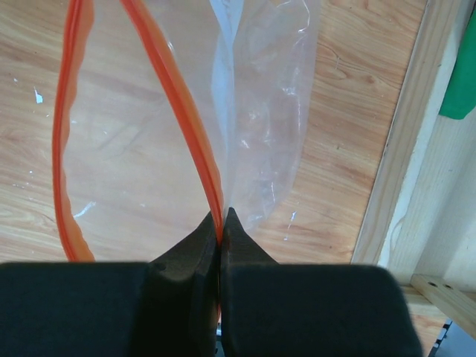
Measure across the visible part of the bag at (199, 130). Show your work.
True span ≈ 29.2 cm
Endpoints: (53, 130), (304, 130)
Span in pixels = 304 - 53 = 251 px
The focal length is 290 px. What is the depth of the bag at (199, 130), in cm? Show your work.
Distance from the camera = focal length × true span / span in pixels = 290 × 29.2 / 251 = 33.7 cm
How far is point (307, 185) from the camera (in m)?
0.371
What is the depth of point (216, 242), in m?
0.100
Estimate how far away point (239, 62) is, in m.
0.319
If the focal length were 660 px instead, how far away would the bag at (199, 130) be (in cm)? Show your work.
Distance from the camera = focal length × true span / span in pixels = 660 × 29.2 / 251 = 76.8 cm
